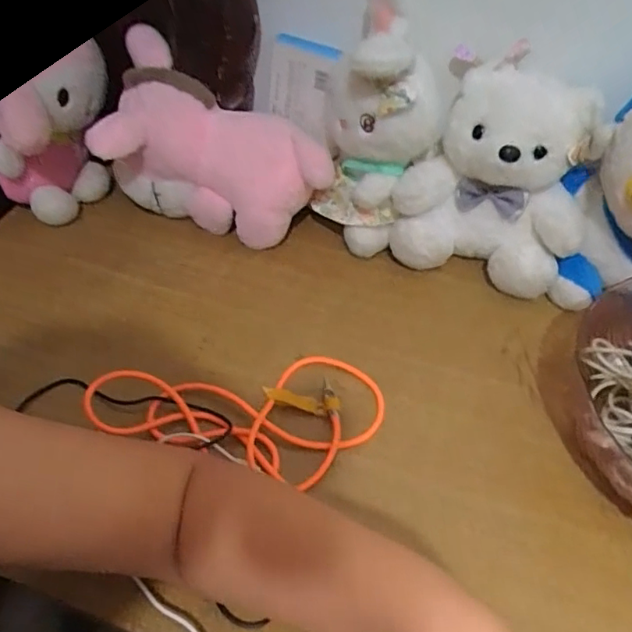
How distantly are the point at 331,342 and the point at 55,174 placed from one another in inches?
14.23

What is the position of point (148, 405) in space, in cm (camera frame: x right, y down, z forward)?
(-14.7, 7.8, 48.1)

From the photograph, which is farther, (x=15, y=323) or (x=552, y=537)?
(x=15, y=323)

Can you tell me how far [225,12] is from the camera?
546mm

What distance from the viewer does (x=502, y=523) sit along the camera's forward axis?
0.424 m

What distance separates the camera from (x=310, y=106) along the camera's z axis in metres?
0.595

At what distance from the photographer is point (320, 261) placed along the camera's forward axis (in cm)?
60.8

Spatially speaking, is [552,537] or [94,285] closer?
[552,537]

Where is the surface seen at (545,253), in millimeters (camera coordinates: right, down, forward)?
(228, -62, 544)

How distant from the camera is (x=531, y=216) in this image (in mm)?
552

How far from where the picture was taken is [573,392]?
1.644 ft

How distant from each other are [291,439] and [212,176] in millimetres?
283

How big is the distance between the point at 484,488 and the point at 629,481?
0.338 feet

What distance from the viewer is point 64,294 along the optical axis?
567 mm

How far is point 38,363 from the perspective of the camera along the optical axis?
50.1 centimetres

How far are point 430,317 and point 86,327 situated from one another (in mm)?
345

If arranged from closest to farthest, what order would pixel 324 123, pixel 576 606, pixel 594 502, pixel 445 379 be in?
pixel 576 606 → pixel 594 502 → pixel 445 379 → pixel 324 123

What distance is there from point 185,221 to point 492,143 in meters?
0.343

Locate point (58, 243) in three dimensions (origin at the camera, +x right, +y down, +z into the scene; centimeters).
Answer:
(-29.3, -8.3, 62.5)

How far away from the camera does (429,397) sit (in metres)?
0.498

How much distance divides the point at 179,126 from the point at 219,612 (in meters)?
0.441

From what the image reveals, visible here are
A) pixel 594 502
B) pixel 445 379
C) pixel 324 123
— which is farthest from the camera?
pixel 324 123

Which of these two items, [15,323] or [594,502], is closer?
[594,502]
